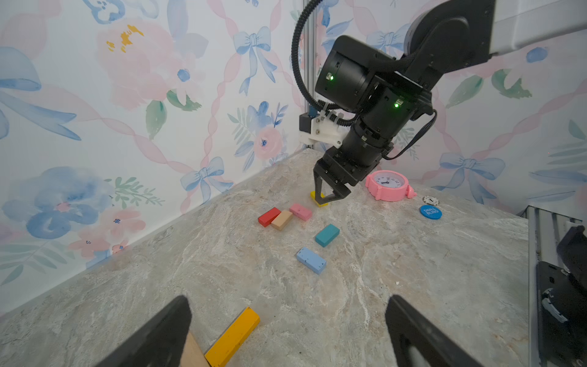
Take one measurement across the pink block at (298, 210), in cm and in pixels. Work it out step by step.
True span ≈ 6.2 cm
Edge pixels: (291, 206), (311, 217)
Span in the image = √((311 − 291)² + (217 − 206)²) = 23 px
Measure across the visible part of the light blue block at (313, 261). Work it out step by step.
True span ≈ 6.2 cm
Edge pixels: (299, 251), (323, 268)
Span in the image = √((323 − 299)² + (268 − 251)²) = 29 px
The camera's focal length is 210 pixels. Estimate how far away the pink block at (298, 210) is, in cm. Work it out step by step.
Depth = focal length × true span / span in the image = 210 × 6.2 / 23 = 56.6 cm
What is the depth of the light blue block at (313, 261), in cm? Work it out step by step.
Depth = focal length × true span / span in the image = 210 × 6.2 / 29 = 44.9 cm
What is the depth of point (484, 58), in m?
0.195
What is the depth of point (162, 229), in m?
0.555
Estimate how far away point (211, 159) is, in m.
0.643
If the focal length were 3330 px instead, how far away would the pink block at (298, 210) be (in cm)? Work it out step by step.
Depth = focal length × true span / span in the image = 3330 × 6.2 / 23 = 897.7 cm
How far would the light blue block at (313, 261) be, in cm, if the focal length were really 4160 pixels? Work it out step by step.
Depth = focal length × true span / span in the image = 4160 × 6.2 / 29 = 889.4 cm
